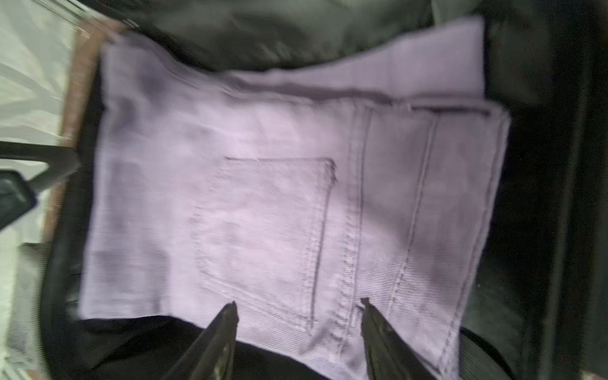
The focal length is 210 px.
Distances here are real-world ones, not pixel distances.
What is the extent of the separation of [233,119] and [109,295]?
0.207 m

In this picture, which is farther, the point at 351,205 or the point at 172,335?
the point at 172,335

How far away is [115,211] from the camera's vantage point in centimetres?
22.4

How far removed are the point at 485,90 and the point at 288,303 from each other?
19.1 centimetres

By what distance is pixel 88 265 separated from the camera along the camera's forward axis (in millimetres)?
216

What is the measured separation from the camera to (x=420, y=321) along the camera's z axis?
121 millimetres

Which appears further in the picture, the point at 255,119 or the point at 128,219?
the point at 128,219

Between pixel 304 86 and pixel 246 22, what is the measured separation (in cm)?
6.3

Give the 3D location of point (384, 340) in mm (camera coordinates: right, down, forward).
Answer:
(29, 46, 70)

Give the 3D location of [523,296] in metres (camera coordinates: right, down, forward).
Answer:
(0.108, 0.047, 0.102)

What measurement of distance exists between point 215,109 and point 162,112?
7.1 cm

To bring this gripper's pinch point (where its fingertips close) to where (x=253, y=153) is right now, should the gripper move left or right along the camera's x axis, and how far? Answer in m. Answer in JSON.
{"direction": "left", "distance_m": 0.037}

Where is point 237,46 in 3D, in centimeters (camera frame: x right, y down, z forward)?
(-5.3, -12.3, 19.4)

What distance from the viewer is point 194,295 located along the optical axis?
8.55 inches

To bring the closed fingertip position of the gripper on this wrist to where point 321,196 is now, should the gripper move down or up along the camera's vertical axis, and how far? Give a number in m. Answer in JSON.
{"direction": "up", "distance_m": 0.047}

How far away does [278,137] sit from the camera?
17.7cm

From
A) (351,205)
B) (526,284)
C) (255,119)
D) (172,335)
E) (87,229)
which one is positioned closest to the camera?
(526,284)

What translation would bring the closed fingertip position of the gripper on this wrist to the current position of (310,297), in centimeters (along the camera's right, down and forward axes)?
(1.3, 2.8, 7.7)

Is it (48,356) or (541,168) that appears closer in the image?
(541,168)

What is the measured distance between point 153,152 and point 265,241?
0.159 m

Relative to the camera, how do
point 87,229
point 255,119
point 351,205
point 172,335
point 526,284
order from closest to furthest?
point 526,284, point 351,205, point 255,119, point 87,229, point 172,335

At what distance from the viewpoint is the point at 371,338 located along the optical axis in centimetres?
8.0

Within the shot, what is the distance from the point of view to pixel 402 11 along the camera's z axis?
13.3 centimetres

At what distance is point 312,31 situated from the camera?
0.159 metres

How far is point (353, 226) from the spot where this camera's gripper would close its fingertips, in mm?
77

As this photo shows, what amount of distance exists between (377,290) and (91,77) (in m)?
0.328

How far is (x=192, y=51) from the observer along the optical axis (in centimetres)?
21.7
